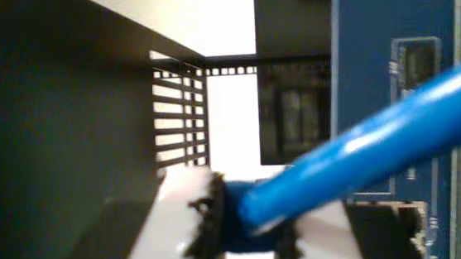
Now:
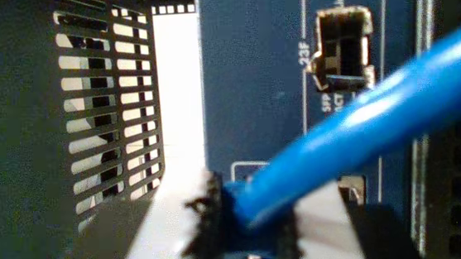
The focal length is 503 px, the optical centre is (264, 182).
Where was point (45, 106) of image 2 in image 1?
[146, 158]
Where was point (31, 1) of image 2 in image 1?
[140, 79]
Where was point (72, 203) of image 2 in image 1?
hidden
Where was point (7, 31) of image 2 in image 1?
[127, 103]
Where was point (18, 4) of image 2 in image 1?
[134, 82]
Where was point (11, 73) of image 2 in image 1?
[129, 133]
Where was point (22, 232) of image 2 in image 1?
hidden
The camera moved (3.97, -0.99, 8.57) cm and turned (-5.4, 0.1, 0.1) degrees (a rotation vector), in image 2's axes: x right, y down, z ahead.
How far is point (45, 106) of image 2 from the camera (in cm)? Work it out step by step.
In image 1: (146, 158)
Lens distortion: small
Corrected for the turn = (146, 158) rotated by (5.4, -0.1, -0.1) degrees = (144, 110)
Disparity in x = 144 − 45 = 99 px
Pixels from centre = 144 − 264 = -120 px
Depth = (focal length × move right − pixels from centre × move ahead) ÷ disparity = (503 × 3.97 − (-120) × 8.57) ÷ 99 = (1996.91 − (-1028.4)) ÷ 99 = 3025.31 ÷ 99 = 30.6 cm
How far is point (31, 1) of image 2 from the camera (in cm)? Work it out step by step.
In image 1: (140, 79)
Lens distortion: small
Corrected for the turn = (140, 79) rotated by (5.4, -0.1, -0.1) degrees = (136, 29)
Disparity in x = 136 − 31 = 105 px
Pixels from centre = 136 − 264 = -128 px
Depth = (focal length × move right − pixels from centre × move ahead) ÷ disparity = (503 × 3.97 − (-128) × 8.57) ÷ 105 = (1996.91 − (-1096.96)) ÷ 105 = 3093.87 ÷ 105 = 29.5 cm
